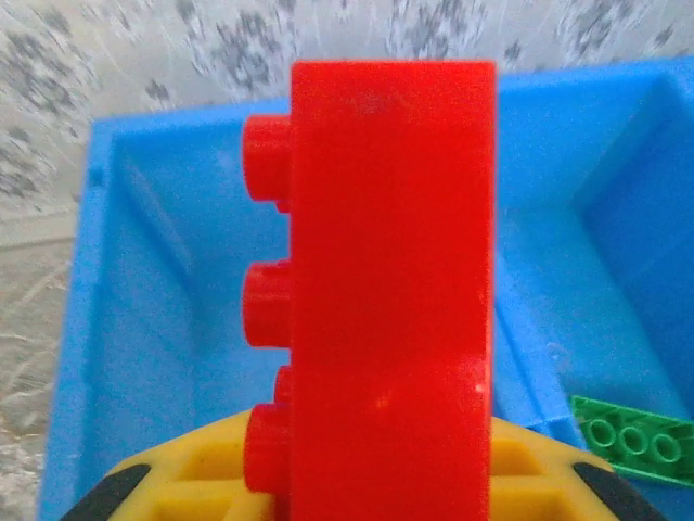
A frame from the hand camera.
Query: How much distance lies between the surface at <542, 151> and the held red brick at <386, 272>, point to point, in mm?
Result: Roughly 256 millimeters in a straight line.
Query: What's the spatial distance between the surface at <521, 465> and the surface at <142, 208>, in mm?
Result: About 205 millimeters apart.
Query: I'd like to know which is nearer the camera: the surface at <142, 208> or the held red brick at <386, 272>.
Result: The held red brick at <386, 272> is the nearer one.
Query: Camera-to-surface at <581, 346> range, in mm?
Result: Around 262 millimeters.
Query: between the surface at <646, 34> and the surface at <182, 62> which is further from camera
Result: The surface at <646, 34>, by depth.
